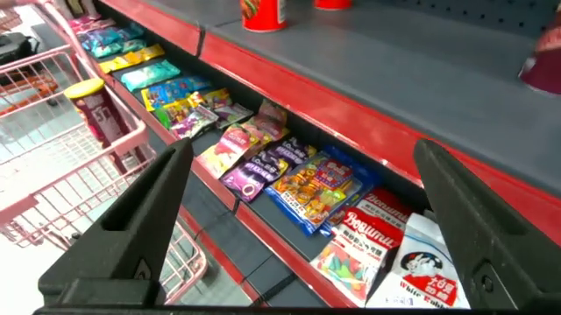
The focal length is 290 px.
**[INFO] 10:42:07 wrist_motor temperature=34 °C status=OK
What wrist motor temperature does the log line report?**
34 °C

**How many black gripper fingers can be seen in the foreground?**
There are two black gripper fingers.

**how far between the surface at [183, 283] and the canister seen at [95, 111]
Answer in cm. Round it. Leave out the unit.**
75

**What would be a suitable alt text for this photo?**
A robot gripper faces a store shelf lined with colorful snack bags, with a shopping cart alongside.

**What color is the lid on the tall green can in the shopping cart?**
The tall can in the cart is maroon rather than green, and its lid is yellow.

